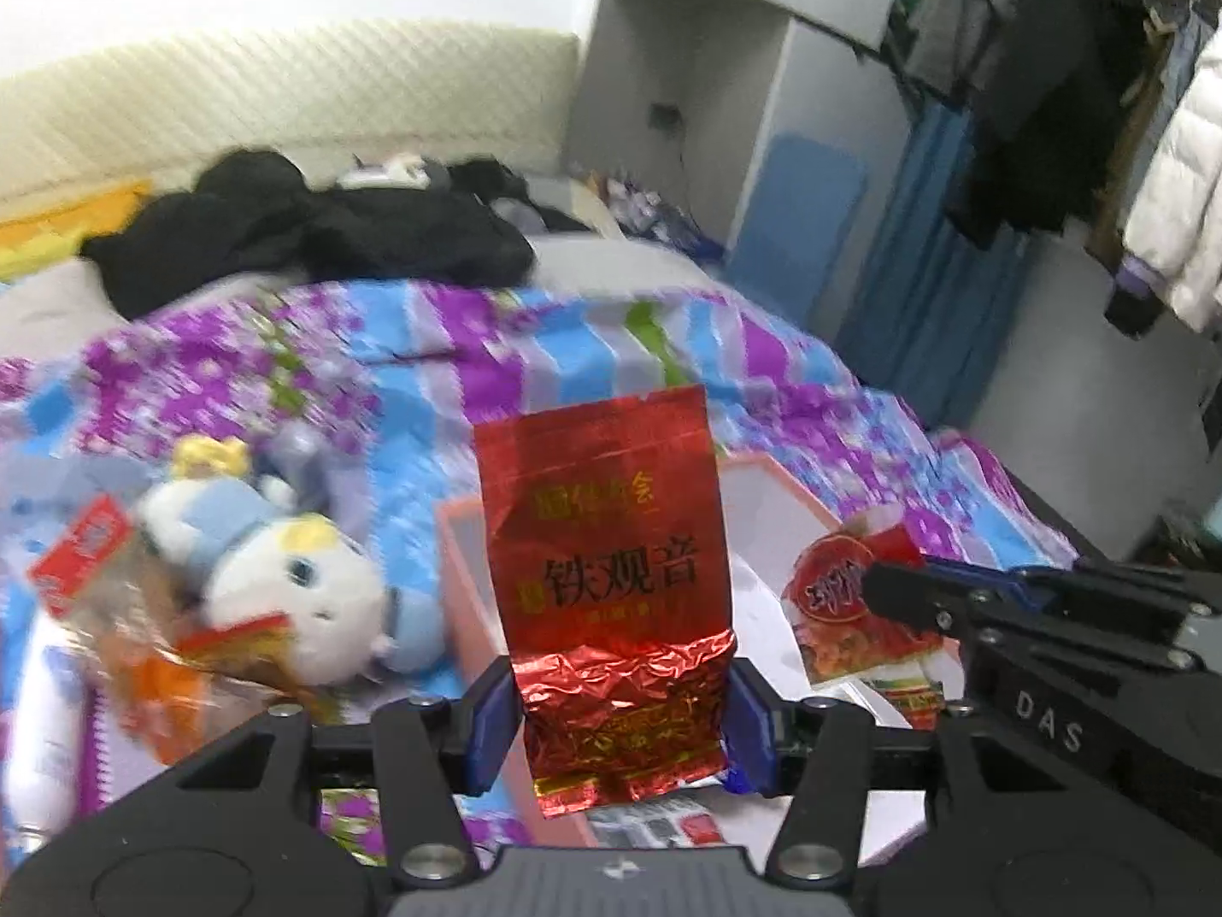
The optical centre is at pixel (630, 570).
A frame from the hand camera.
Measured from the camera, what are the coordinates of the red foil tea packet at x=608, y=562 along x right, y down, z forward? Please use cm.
(-0.3, 0.9, 13.9)
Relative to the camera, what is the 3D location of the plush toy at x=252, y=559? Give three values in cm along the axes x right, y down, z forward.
(-24.7, 2.4, 37.4)
